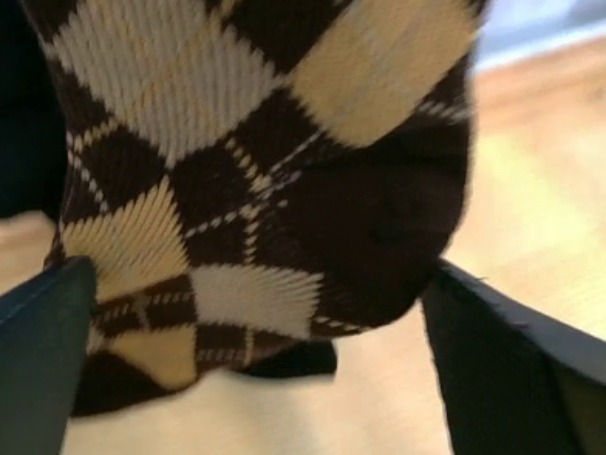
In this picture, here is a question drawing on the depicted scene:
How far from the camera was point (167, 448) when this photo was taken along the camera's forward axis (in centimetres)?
25.9

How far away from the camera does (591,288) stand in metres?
0.341

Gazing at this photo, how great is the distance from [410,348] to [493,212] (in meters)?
0.107

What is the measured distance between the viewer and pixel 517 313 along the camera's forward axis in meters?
0.110

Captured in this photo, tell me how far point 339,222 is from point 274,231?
14 mm

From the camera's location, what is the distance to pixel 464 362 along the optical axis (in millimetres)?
123

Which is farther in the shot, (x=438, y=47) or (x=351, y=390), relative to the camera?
(x=351, y=390)

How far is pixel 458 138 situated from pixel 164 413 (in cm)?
20.1

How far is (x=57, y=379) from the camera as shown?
0.123 metres

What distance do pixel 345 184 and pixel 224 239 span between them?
0.095 feet

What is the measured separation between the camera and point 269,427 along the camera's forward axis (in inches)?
10.68

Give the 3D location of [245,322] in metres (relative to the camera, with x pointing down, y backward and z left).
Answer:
(0.025, -0.158, 0.015)

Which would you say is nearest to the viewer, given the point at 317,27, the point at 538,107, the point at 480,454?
the point at 317,27

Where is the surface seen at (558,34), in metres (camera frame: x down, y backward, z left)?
(-0.161, -0.515, -0.213)

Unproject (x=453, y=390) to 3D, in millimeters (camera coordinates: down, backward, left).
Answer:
(33, -129, -30)

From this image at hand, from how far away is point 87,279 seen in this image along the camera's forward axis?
0.139 metres

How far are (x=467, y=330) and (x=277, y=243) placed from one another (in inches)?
1.67

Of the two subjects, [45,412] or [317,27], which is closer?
[317,27]

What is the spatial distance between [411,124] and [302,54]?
27 mm

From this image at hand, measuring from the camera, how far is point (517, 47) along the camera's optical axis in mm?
494

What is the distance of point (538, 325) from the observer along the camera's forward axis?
4.08 inches

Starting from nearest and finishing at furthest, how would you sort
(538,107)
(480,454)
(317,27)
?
(317,27) < (480,454) < (538,107)

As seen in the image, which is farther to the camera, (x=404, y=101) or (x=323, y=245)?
(x=323, y=245)
